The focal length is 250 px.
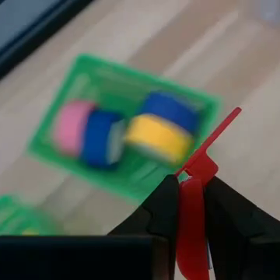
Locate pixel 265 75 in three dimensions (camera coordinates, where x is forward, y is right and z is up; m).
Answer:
(0.281, 0.147, 0.075)

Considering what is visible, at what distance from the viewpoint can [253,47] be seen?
292 millimetres

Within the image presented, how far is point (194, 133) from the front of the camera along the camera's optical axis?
0.24 meters

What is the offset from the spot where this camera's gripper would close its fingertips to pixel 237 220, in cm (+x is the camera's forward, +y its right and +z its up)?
(-4.4, 0.4, -0.1)

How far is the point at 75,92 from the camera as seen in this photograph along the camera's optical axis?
313mm

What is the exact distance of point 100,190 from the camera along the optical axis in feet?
0.91

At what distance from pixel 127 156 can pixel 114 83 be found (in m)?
0.09

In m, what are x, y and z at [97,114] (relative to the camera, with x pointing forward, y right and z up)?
(0.243, -0.039, 0.024)

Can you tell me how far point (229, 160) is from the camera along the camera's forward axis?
264 millimetres

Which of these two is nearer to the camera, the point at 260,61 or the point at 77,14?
the point at 260,61

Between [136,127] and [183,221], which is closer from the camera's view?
[183,221]

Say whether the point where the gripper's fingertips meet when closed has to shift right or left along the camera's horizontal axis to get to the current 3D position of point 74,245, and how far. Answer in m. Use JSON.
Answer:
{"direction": "left", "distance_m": 0.030}

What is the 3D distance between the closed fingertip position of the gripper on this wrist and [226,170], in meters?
0.17

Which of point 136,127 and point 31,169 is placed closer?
point 136,127

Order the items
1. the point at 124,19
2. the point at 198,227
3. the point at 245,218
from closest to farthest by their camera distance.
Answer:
the point at 245,218 < the point at 198,227 < the point at 124,19

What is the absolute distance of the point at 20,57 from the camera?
333mm

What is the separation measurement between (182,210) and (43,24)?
1.068 ft

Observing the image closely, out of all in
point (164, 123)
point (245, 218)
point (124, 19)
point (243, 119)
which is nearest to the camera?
point (245, 218)

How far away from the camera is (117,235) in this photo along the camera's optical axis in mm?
59

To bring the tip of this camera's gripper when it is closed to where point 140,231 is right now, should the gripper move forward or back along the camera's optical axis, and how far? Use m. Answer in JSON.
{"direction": "back", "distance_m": 0.048}

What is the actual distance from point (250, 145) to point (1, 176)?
282mm

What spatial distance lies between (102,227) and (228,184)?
141mm

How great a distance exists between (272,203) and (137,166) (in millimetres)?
147

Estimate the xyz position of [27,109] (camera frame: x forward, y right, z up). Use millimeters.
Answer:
(318, -134, 36)

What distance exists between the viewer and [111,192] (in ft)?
0.91

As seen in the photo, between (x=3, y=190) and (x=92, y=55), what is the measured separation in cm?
18.9

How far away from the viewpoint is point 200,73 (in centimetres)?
29.4
